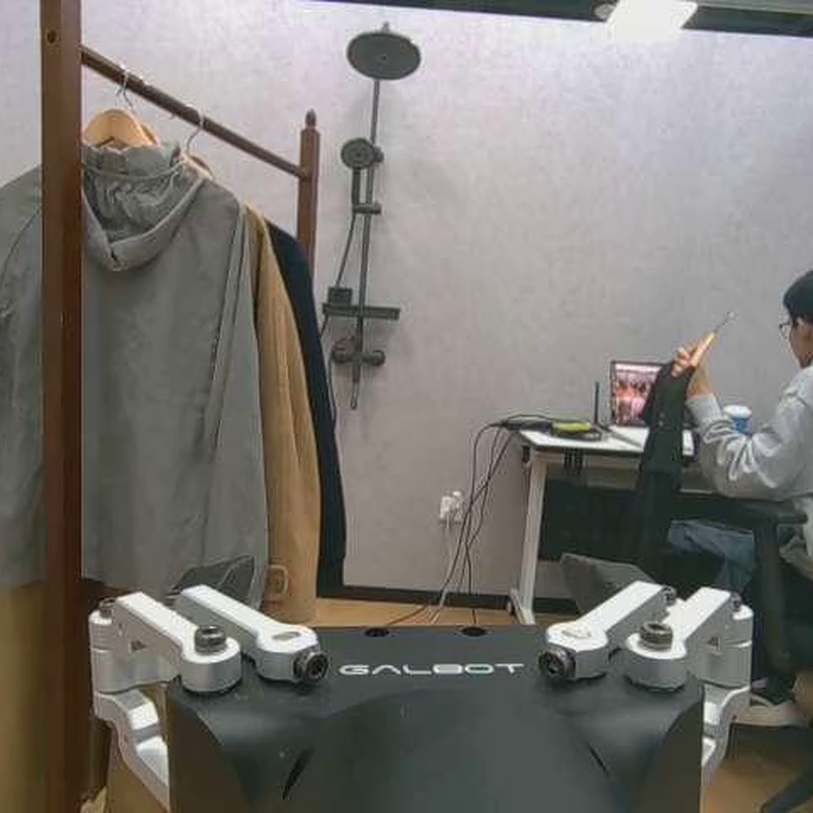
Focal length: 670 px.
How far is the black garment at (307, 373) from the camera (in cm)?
114.5
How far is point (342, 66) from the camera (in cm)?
235.0
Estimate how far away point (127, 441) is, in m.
0.988
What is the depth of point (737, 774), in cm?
163.2
